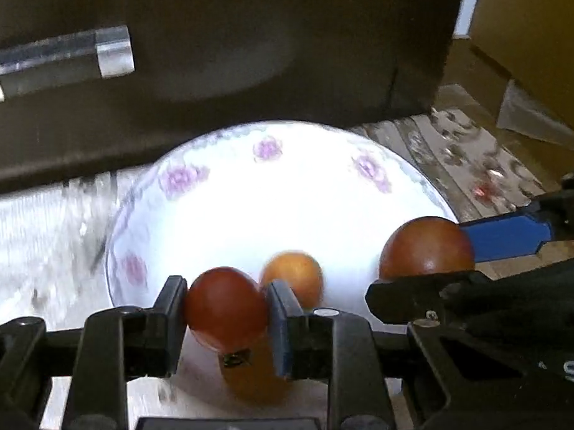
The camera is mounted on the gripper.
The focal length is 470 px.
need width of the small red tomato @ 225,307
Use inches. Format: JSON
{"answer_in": 1.0}

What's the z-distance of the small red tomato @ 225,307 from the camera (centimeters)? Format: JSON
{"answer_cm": 13.5}

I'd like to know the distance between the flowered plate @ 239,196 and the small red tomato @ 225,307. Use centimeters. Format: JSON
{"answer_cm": 13.7}

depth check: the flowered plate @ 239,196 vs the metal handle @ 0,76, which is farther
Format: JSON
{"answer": "flowered plate"}

